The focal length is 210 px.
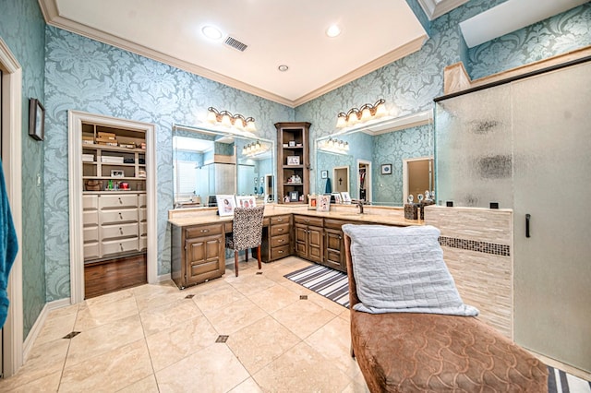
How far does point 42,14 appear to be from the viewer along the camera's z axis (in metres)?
2.08

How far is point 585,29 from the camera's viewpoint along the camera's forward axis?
6.09 ft

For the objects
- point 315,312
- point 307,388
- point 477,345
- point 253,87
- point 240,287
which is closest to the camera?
point 477,345

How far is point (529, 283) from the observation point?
1562 mm

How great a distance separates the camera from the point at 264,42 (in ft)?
8.62

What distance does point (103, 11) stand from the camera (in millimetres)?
2135

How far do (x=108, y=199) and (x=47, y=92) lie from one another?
222 cm

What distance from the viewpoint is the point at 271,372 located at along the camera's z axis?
142cm

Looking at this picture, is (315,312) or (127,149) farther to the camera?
(127,149)

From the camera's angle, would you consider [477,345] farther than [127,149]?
No

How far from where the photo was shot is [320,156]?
3932mm

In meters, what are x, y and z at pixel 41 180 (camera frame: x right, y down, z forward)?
(-2.49, -0.16, 2.08)

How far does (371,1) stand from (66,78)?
3251mm

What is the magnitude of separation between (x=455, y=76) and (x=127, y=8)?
10.6 feet

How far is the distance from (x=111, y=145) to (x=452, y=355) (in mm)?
5338

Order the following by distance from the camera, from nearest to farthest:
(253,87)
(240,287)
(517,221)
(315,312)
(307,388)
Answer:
(307,388)
(517,221)
(315,312)
(240,287)
(253,87)

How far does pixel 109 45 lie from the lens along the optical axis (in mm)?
2502

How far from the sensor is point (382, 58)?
2914 millimetres

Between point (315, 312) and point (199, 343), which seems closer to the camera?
point (199, 343)

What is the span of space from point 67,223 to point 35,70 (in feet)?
4.87

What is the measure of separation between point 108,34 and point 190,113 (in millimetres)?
1118

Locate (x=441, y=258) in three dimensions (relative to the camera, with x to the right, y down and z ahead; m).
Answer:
(0.94, 0.40, 1.37)

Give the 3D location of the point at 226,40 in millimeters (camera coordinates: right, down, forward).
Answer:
(-828, -1884, 2559)
